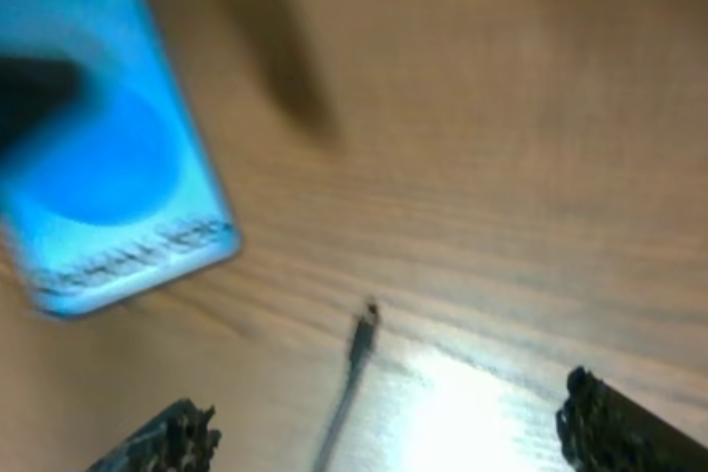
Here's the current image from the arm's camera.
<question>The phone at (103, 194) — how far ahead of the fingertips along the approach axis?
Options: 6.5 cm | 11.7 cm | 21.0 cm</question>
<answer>11.7 cm</answer>
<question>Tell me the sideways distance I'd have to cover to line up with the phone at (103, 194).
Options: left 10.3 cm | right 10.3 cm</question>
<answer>left 10.3 cm</answer>
